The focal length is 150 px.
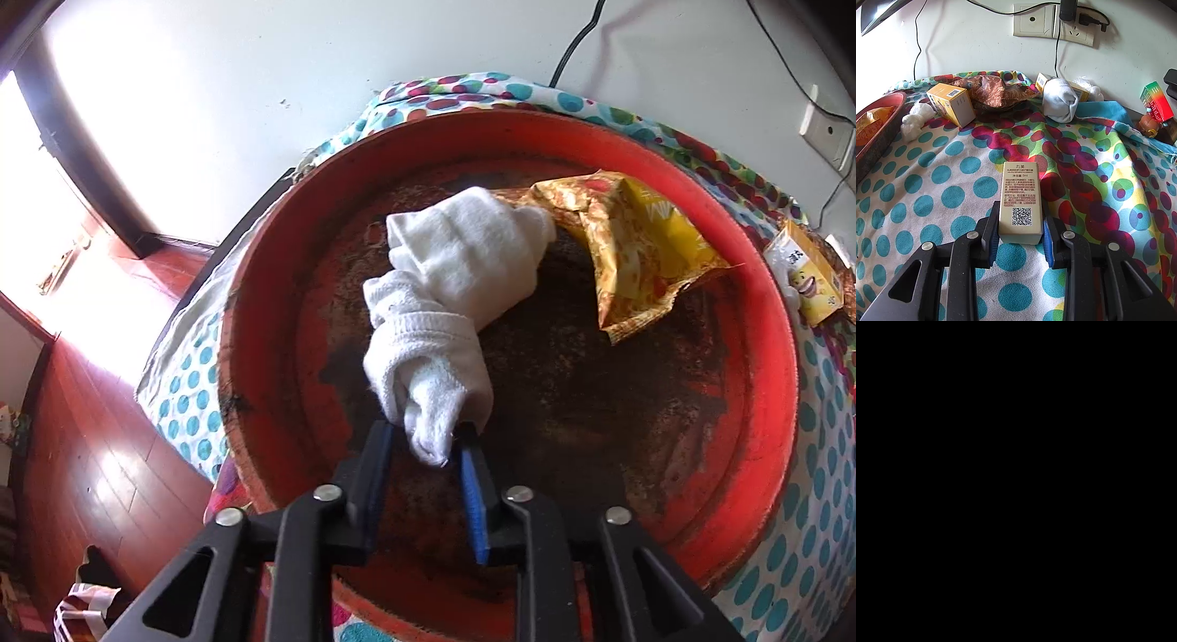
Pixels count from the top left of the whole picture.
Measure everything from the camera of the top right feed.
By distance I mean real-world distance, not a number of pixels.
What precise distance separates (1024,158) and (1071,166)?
5.4 cm

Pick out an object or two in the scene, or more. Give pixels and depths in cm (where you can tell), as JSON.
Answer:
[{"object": "red-and-green box", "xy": [1156, 101]}, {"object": "rolled white sock", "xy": [1060, 104], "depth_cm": 20.4}, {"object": "beige box", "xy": [1020, 195], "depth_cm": 10.9}, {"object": "crumpled brown wrapper", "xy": [996, 91], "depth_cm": 19.1}, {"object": "spotted cloth", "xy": [927, 205], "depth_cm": 12.8}, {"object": "yellow carton", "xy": [952, 104], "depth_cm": 17.3}]

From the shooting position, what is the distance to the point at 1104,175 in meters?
0.154

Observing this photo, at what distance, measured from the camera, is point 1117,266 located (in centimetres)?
4.7

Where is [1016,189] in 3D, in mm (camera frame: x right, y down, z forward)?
(0, 22, 112)

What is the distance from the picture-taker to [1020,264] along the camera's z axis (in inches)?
3.78

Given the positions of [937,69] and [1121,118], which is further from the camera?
[937,69]

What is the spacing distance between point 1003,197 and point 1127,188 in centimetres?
12.6

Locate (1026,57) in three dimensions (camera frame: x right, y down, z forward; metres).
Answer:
(0.023, -0.246, 0.301)

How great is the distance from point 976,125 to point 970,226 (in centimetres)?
14.1

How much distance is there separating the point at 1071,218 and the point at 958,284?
104 millimetres

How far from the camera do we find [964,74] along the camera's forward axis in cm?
29.8

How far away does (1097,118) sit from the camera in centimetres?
20.6

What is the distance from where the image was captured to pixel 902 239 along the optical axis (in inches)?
3.98

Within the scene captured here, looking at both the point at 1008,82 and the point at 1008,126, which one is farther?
the point at 1008,82

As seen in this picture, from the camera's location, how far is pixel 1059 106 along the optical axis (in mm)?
205

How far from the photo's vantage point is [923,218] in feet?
0.388

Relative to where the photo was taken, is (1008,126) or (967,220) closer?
(967,220)
